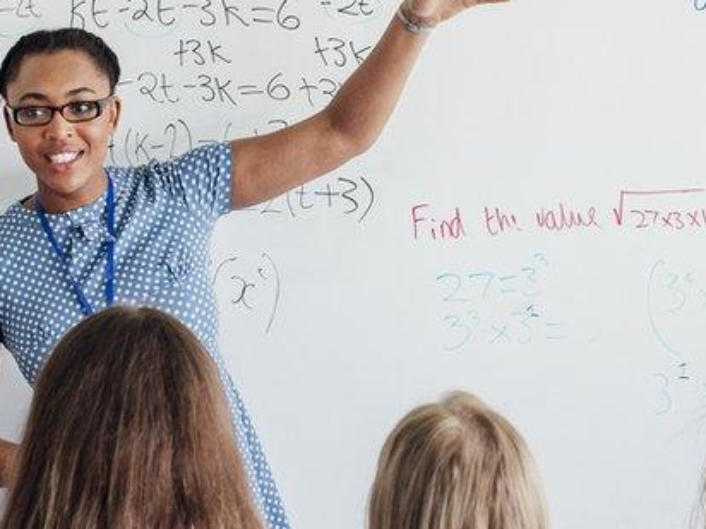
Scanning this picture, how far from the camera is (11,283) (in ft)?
7.33

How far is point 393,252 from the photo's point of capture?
247cm

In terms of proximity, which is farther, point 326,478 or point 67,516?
point 326,478

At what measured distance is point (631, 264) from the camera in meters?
2.49

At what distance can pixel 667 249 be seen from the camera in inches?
98.0

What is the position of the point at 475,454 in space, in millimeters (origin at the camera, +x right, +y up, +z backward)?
(126, -196, -1533)

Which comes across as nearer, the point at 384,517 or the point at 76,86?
the point at 384,517

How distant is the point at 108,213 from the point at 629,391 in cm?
92

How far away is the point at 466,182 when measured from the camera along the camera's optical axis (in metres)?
2.48

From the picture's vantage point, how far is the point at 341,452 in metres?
2.49

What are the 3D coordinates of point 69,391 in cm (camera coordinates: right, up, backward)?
(-29, -13, -151)

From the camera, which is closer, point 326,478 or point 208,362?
point 208,362

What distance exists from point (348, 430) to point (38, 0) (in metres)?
0.88

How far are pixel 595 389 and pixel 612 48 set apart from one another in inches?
22.6

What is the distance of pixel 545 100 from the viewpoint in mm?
2479

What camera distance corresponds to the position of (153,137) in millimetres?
2472

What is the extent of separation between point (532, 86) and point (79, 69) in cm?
75

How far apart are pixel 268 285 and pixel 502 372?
0.42 m

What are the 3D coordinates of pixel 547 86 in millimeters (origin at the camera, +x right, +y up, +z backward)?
(326, 299, -2481)

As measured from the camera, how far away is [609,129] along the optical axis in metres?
2.49

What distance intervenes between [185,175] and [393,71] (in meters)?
0.36
